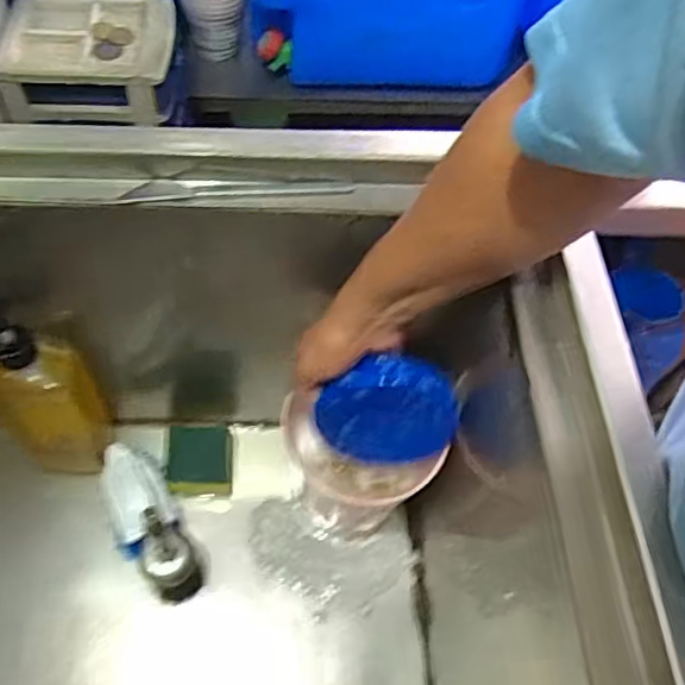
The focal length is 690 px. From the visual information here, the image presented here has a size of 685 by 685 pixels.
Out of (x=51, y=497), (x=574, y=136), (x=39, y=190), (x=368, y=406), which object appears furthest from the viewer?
(x=51, y=497)

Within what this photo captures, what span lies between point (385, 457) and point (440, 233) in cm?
26.7

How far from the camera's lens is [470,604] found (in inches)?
29.53

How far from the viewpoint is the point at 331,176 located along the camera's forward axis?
1.648ft

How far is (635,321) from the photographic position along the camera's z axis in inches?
40.69

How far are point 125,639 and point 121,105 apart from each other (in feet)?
1.795

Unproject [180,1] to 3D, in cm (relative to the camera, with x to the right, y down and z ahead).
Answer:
(-19.5, -40.9, 80.0)

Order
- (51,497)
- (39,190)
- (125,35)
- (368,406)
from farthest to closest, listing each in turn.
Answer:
1. (51,497)
2. (125,35)
3. (368,406)
4. (39,190)

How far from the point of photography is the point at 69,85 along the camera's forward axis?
2.149 feet

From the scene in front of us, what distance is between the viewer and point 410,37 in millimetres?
804

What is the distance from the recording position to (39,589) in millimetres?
720

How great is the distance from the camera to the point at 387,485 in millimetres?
676

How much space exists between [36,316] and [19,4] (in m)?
0.345

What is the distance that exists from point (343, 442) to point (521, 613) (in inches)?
11.68

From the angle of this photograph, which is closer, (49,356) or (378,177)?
(378,177)

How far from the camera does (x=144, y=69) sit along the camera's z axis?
660mm

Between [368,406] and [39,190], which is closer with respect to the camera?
[39,190]

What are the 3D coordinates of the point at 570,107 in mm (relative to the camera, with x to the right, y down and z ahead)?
(95, -100, 295)

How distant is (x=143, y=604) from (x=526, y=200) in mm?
585

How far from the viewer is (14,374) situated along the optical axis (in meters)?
0.586

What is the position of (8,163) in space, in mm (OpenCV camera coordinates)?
(-239, -128, 475)

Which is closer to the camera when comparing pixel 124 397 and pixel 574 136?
pixel 574 136
